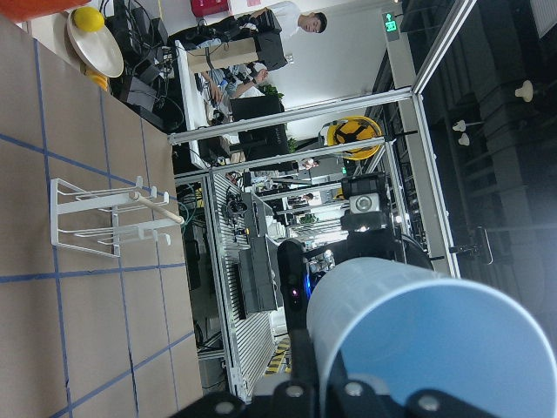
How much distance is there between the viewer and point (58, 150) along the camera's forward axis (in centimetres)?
83.0

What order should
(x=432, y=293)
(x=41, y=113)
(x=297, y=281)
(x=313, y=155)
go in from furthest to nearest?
(x=313, y=155), (x=41, y=113), (x=297, y=281), (x=432, y=293)

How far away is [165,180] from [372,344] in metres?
1.29

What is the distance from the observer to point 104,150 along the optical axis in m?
1.02

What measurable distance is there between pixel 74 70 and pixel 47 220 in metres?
0.39

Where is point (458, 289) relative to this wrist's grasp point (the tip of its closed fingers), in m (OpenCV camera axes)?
(0.058, -0.026, 0.000)

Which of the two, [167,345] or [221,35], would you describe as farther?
[221,35]

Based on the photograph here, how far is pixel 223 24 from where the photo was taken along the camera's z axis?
2144 mm

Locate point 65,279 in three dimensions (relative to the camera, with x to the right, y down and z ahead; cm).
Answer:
(-41.8, 13.3, 78.2)

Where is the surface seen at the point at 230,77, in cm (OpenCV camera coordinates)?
(-32.4, -85.1, 257.2)

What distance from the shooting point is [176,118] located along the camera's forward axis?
59.36 inches

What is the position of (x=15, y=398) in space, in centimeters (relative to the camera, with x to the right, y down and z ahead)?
(-40.6, 28.7, 61.2)

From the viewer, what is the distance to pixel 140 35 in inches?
50.12

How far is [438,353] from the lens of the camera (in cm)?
17.9

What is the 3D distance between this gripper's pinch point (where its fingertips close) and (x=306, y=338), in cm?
1.4

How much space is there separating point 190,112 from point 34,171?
1.48m

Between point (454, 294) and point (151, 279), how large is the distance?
43.44 inches

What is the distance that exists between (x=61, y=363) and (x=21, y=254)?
213 mm

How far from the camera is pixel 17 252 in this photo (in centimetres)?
67.2

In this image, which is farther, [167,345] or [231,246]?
[231,246]

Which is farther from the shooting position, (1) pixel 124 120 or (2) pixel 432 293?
(1) pixel 124 120

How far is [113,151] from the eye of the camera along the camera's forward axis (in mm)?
1066

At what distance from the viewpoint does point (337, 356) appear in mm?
136

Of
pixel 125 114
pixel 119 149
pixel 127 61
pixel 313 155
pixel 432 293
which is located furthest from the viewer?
pixel 313 155

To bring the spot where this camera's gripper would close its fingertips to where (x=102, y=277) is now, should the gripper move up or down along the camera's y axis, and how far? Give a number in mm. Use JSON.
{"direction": "down", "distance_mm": 93}

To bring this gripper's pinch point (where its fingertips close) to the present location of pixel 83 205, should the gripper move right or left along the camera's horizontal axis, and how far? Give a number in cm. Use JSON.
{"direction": "left", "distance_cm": 39.0}

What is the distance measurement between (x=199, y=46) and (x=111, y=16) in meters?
1.07
